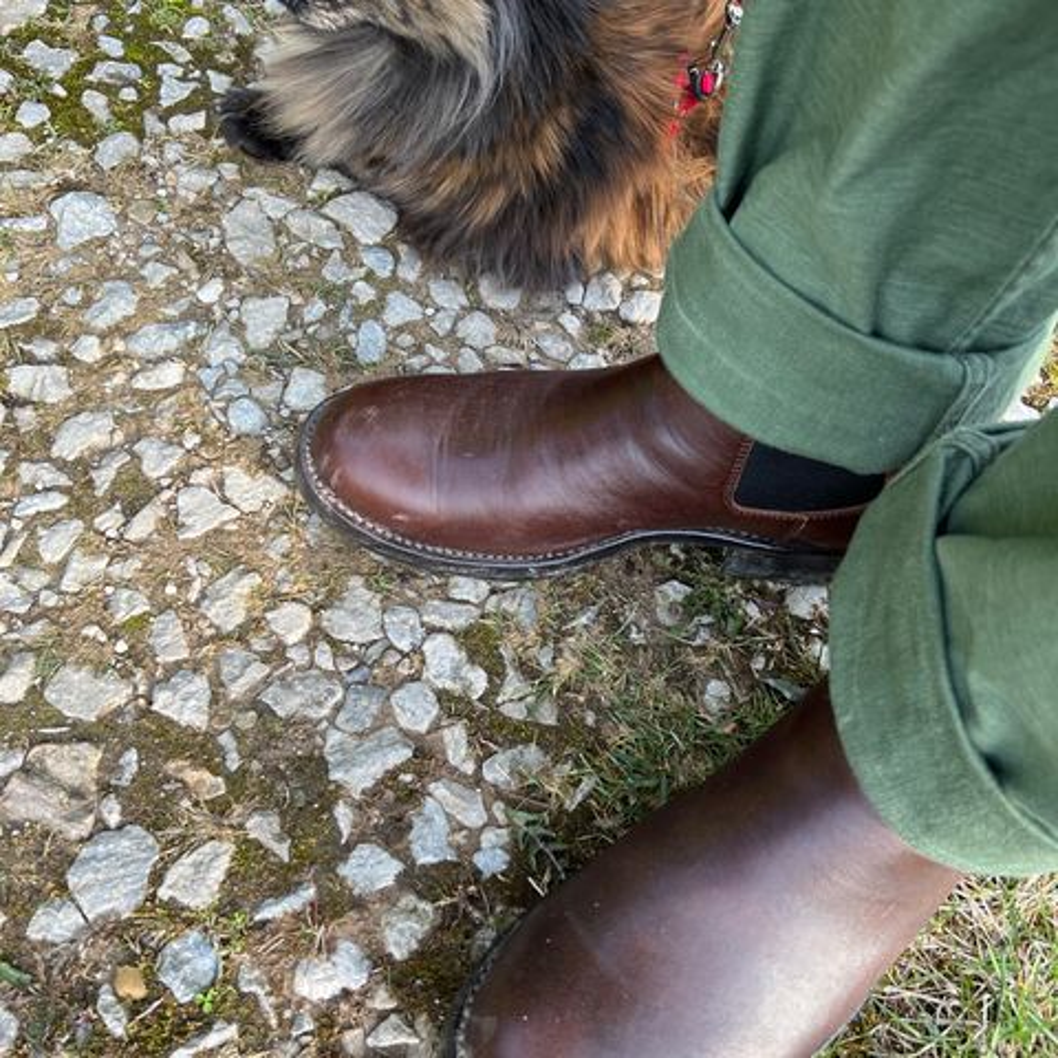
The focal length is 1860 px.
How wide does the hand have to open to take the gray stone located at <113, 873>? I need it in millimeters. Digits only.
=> 35
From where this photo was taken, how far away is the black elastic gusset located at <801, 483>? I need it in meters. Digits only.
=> 0.854
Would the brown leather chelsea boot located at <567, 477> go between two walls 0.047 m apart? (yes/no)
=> no
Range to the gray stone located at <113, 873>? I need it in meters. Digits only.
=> 0.835
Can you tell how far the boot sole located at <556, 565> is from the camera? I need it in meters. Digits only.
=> 0.919
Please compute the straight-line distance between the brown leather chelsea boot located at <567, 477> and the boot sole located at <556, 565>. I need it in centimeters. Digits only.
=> 5.6
